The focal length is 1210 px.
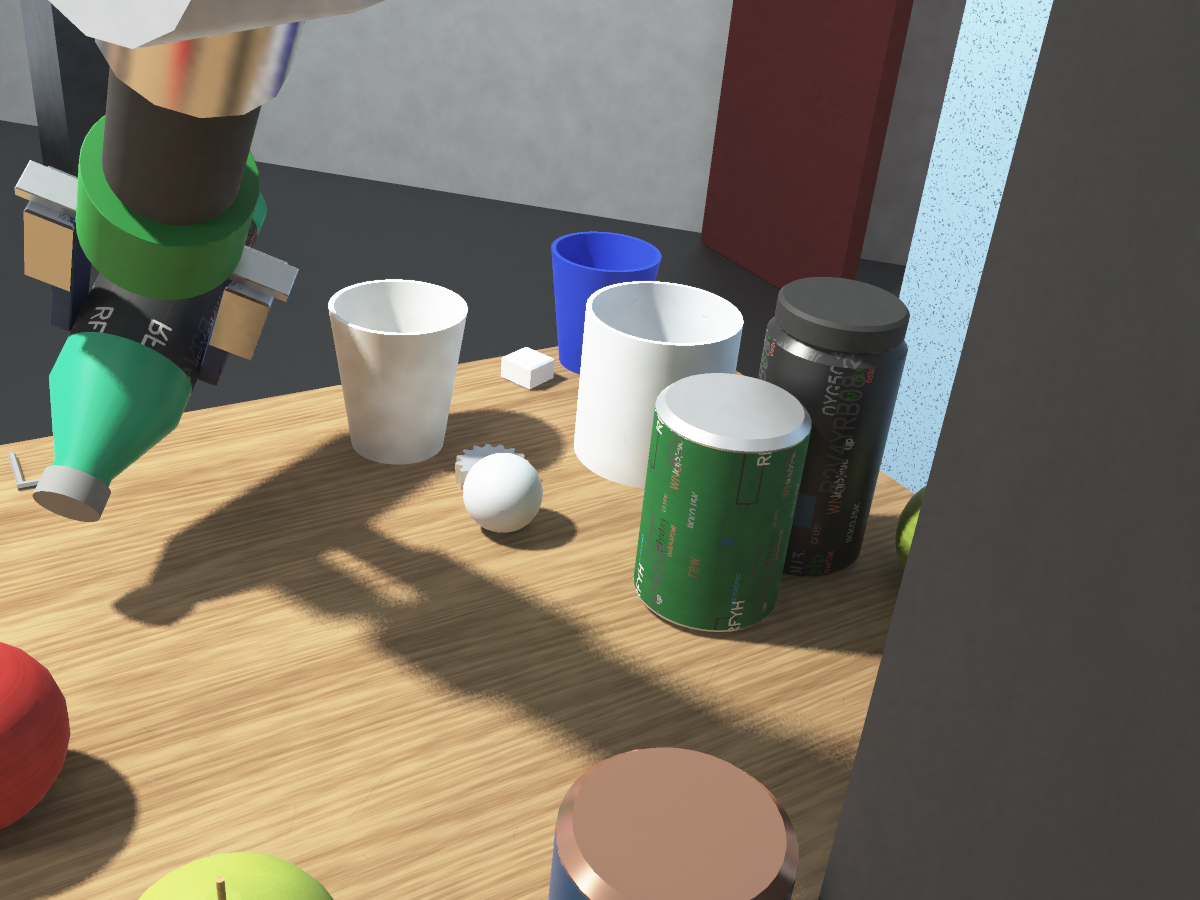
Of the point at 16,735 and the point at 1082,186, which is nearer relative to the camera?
the point at 1082,186

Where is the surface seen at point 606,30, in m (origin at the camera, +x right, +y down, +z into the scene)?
(0.016, -1.051, 3.036)

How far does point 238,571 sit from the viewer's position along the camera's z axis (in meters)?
0.61

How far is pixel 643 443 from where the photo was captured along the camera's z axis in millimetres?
694

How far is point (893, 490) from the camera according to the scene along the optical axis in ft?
2.40

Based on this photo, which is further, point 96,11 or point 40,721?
point 40,721

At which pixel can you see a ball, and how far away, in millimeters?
[502, 492], 630 millimeters

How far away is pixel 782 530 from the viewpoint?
1.894ft

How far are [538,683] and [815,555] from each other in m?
0.17

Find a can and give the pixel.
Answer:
(719,500)

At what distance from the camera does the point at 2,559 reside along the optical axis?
597mm

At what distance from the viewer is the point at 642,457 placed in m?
0.70

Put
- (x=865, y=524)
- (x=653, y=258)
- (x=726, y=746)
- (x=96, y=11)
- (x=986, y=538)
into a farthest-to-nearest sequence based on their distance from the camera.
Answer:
(x=653, y=258), (x=865, y=524), (x=726, y=746), (x=96, y=11), (x=986, y=538)

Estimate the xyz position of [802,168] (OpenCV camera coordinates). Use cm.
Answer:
(46.2, -64.3, 276.7)

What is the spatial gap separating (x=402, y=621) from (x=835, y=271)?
2299 mm

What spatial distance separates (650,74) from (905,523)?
263.1 centimetres

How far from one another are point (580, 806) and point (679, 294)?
0.46 meters

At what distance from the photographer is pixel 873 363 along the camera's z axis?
1.905 ft

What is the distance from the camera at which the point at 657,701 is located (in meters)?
0.55
